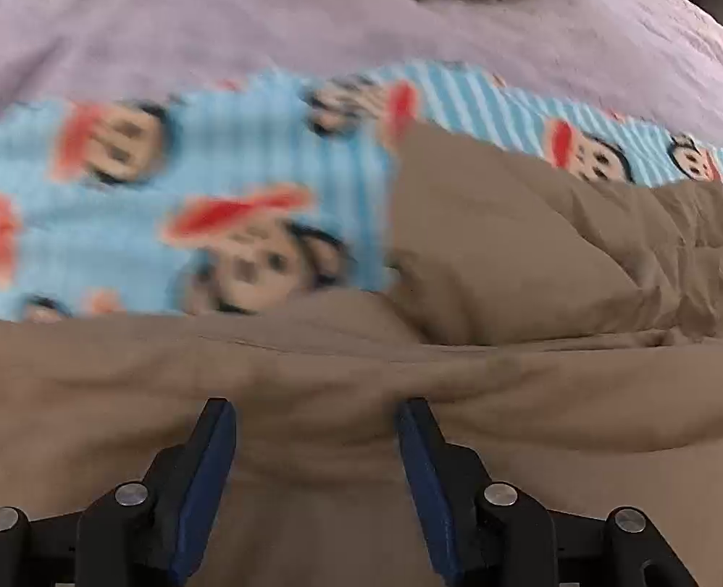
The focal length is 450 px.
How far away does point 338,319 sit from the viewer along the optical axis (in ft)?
0.52

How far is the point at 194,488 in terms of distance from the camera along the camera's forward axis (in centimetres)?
7.6

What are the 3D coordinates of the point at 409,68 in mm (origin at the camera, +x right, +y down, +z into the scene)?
(36, -154, 280)

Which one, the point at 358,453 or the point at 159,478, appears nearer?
the point at 159,478

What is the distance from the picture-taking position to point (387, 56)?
0.30 m

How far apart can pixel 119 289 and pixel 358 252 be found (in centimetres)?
11.3

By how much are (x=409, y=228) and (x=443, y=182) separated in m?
0.03

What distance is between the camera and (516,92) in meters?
0.29

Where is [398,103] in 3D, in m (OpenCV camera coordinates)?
(0.024, -0.113, 0.250)

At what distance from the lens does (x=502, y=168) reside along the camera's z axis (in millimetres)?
178

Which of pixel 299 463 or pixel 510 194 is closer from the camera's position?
pixel 299 463

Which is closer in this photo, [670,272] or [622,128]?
[670,272]

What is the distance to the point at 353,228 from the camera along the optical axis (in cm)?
21.1

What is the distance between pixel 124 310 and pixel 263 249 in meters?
0.07

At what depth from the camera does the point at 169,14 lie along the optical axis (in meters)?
0.32

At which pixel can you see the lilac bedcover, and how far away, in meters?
(168, 24), 0.309 meters

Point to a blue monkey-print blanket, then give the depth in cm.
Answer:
(23, 205), 18.9 cm

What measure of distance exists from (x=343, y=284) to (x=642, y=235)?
146mm

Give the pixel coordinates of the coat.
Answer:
[313,560]

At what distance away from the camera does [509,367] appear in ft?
0.44
